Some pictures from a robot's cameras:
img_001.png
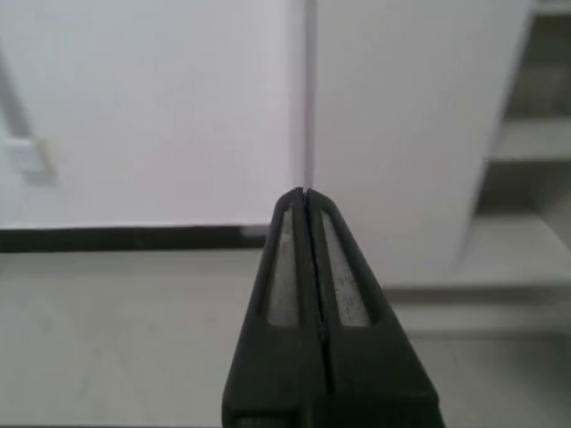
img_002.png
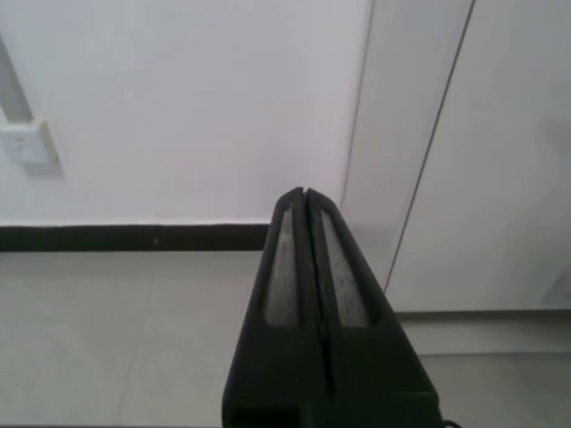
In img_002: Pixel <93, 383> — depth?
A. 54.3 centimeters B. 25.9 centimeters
A.
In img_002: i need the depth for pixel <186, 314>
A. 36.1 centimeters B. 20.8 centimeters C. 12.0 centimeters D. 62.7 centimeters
D.
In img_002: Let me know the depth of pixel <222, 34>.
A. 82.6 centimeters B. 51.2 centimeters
B.
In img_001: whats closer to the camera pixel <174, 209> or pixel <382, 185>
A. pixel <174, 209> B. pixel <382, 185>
B.
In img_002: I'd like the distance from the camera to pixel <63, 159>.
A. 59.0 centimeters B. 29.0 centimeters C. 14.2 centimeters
A.
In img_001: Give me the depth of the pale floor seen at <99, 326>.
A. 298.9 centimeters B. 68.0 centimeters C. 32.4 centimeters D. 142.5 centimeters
B.
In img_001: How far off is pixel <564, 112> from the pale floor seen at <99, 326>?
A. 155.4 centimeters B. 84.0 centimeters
B.
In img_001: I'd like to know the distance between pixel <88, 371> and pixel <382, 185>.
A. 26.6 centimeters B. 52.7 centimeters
B.
